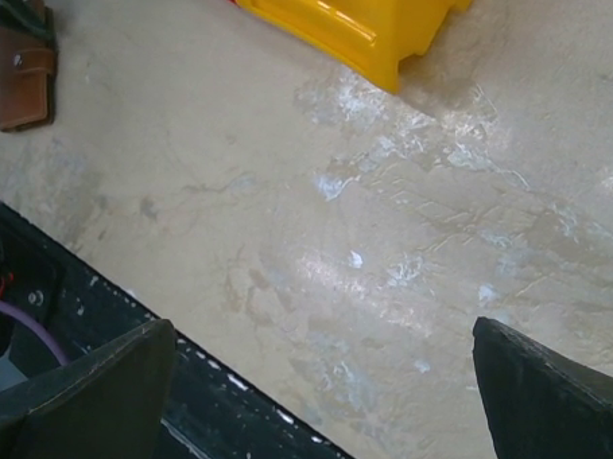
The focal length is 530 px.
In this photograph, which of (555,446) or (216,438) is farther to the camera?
(216,438)

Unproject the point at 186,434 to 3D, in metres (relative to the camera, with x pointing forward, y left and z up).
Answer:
(0.372, 0.086, -0.146)

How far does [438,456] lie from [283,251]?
5.94 inches

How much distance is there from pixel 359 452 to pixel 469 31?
239 mm

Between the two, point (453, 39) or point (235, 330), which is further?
point (235, 330)

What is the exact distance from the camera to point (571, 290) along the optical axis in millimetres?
241

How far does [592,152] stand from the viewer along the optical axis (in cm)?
23.9

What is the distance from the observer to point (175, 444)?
37.3 centimetres

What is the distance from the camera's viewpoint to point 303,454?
0.318 meters

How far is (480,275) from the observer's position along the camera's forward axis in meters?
0.265

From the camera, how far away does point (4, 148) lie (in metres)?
0.528

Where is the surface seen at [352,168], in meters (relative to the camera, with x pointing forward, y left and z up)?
(0.309, -0.027, 0.035)

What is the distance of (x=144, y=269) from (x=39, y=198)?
0.157 m

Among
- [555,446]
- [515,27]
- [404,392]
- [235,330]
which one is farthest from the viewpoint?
[235,330]

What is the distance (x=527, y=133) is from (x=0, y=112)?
0.463 meters

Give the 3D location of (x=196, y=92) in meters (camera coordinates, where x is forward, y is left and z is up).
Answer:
(0.383, 0.077, 0.096)

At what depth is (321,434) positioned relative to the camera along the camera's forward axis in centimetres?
31.5

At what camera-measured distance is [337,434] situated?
30.8 cm

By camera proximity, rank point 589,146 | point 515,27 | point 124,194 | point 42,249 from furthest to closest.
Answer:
point 42,249 → point 124,194 → point 515,27 → point 589,146

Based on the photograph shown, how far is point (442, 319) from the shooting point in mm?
275

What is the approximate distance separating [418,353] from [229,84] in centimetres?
21.6

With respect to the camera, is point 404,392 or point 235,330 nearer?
point 404,392

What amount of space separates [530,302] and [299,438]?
16.2 cm
